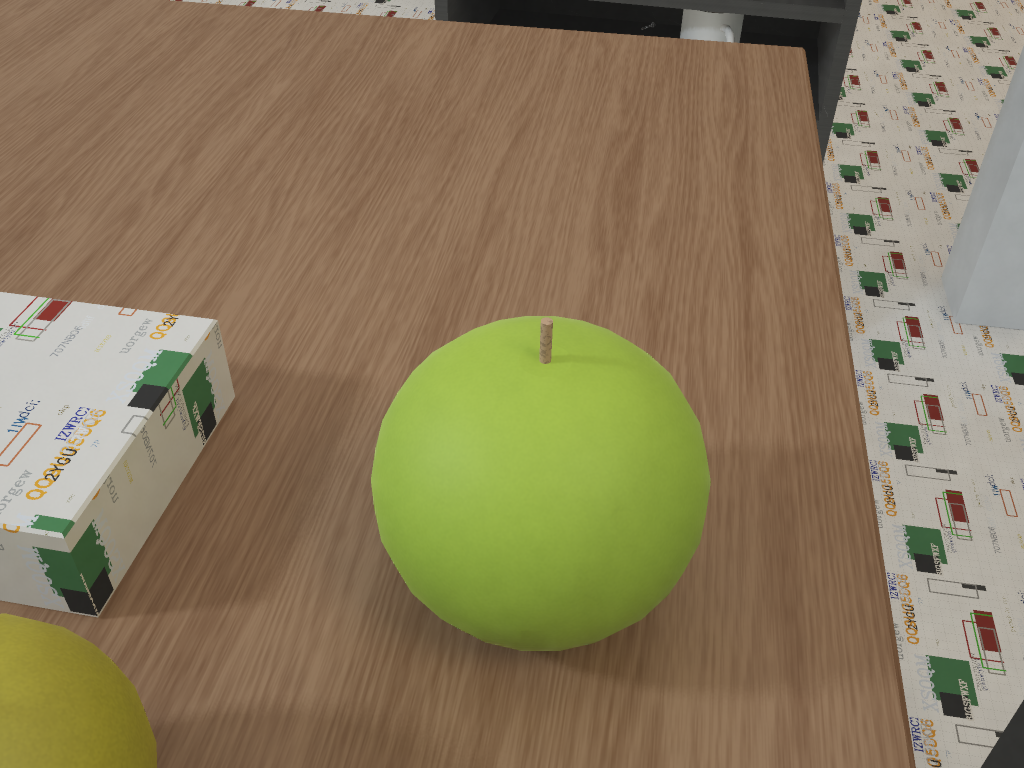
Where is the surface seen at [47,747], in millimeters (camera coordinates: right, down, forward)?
(-75, 59, 158)

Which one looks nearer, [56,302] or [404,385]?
[404,385]

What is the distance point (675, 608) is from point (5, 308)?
20.8cm

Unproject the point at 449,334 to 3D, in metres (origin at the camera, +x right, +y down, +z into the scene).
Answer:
(-0.021, -0.017, 0.329)

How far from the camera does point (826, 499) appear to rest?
0.898 ft

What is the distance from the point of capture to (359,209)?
39.1 centimetres

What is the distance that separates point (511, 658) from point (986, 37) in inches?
115.69

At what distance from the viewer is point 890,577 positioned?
1.250 metres

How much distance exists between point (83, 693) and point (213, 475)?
0.113m

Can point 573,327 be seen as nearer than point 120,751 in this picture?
No

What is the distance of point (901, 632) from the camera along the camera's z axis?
1186 millimetres

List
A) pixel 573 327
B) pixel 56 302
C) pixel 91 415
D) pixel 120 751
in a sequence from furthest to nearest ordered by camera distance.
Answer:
pixel 56 302 → pixel 91 415 → pixel 573 327 → pixel 120 751

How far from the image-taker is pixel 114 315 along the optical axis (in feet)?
0.929

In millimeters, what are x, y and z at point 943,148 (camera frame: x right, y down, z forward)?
(954, -520, 2163)

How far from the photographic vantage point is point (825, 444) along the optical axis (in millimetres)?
291

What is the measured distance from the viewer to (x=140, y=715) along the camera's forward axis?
7.11 inches

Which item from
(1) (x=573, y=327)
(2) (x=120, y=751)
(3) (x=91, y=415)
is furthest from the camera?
(3) (x=91, y=415)

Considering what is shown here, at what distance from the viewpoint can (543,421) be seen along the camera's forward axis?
194mm

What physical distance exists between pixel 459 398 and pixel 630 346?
0.043 m

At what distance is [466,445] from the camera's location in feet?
0.640

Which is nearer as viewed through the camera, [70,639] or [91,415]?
[70,639]

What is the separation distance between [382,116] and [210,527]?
253 mm

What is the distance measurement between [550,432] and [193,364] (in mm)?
125
